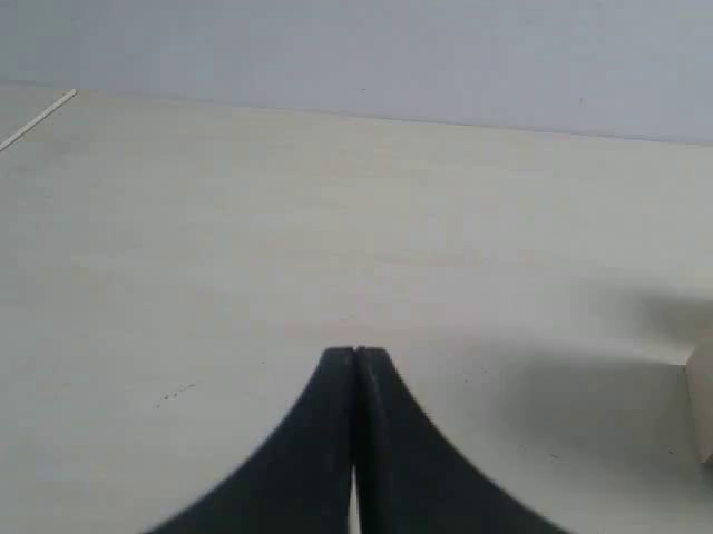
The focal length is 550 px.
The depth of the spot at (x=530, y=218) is 50 centimetres.
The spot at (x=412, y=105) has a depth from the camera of 65 centimetres.
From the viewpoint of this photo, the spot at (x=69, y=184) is 50 centimetres away.
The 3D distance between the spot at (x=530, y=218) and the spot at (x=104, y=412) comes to 38 centimetres.
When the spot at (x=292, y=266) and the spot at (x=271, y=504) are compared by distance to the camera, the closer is the spot at (x=271, y=504).
